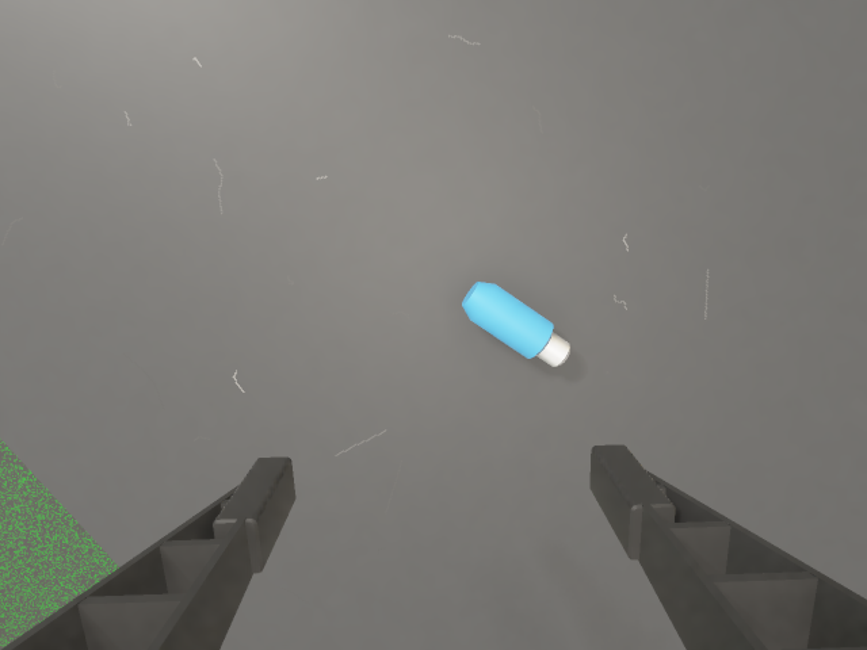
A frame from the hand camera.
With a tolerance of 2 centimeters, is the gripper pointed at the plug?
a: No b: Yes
a
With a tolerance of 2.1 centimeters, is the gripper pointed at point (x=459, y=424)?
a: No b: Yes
a
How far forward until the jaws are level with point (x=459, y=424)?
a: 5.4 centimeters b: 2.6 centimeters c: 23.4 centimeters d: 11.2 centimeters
d
